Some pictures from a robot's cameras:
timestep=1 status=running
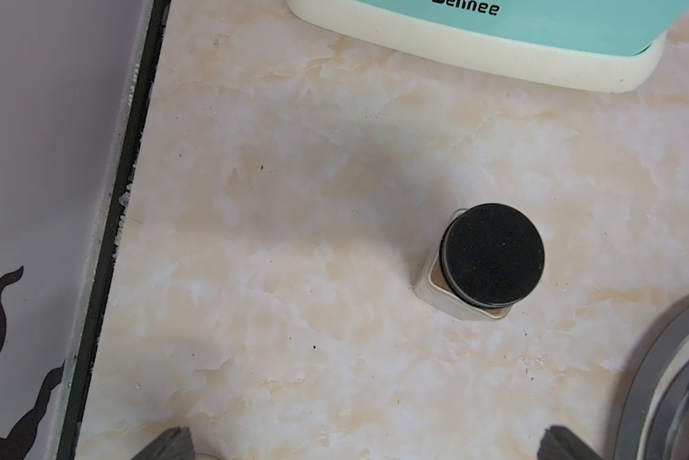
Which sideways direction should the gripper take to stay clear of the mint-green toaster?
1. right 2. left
2. left
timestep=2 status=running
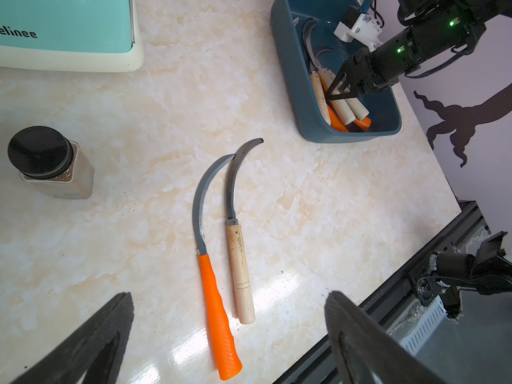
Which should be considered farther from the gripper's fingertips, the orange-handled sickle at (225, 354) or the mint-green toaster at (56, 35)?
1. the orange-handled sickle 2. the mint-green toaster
2. the mint-green toaster
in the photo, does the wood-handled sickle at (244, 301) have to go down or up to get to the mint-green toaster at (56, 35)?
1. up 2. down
1. up
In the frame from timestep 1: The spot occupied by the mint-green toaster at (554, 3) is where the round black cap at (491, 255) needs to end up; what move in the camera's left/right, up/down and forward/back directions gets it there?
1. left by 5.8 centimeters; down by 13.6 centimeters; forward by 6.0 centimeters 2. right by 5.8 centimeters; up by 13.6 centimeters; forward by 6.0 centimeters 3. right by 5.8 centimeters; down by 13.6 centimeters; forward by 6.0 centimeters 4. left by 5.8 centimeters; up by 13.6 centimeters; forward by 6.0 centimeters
2. right by 5.8 centimeters; up by 13.6 centimeters; forward by 6.0 centimeters
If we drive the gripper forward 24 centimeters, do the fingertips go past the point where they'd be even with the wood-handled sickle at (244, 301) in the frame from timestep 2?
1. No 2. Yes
2. Yes
